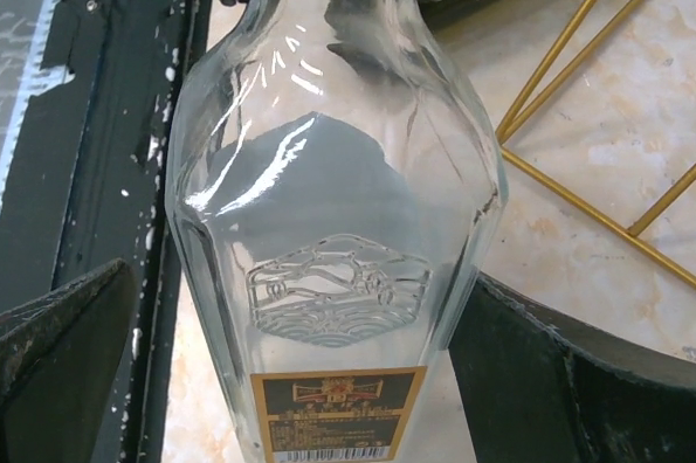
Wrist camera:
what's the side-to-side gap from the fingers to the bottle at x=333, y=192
0.4 inches right.
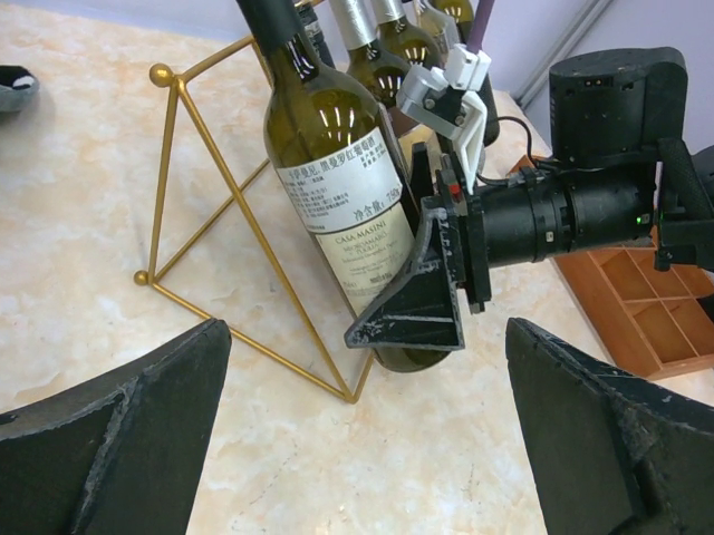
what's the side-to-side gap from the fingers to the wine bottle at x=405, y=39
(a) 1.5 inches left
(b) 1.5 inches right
b
